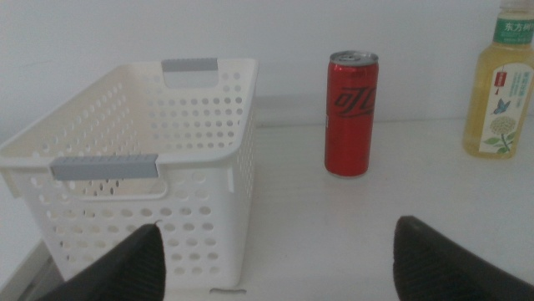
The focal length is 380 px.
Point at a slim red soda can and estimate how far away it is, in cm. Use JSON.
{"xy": [352, 114], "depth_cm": 43.1}
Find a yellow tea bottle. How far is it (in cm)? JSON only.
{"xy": [501, 84], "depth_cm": 45.2}
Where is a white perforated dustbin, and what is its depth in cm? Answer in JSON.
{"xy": [200, 167], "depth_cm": 24.9}
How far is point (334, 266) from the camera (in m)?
0.349
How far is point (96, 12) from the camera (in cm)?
55.2
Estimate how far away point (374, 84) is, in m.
0.421
